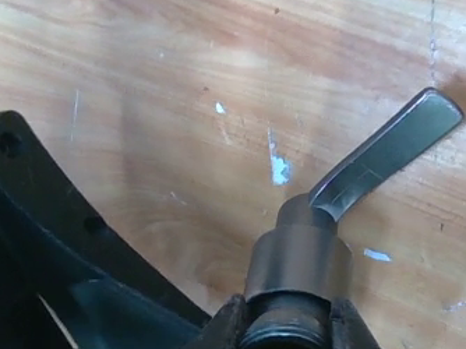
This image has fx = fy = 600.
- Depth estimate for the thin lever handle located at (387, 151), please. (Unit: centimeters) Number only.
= 16.7
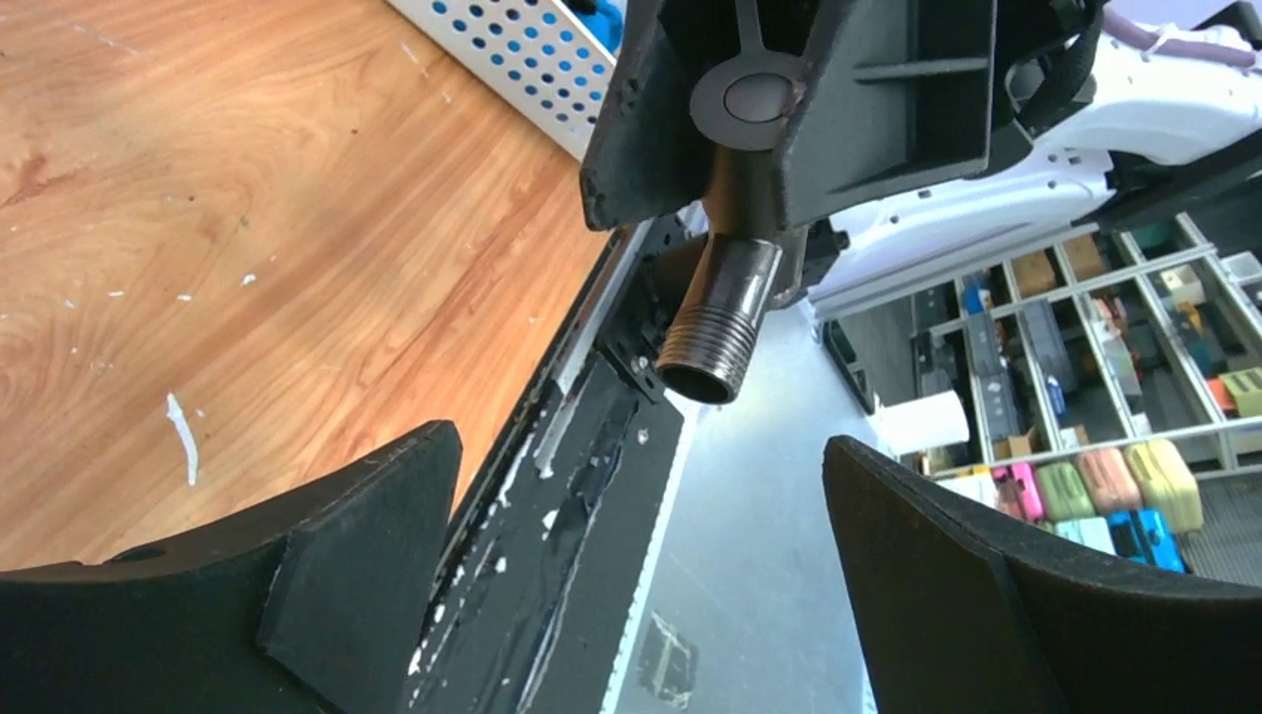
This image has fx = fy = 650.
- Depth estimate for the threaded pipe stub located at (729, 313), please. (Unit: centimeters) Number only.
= 13.5
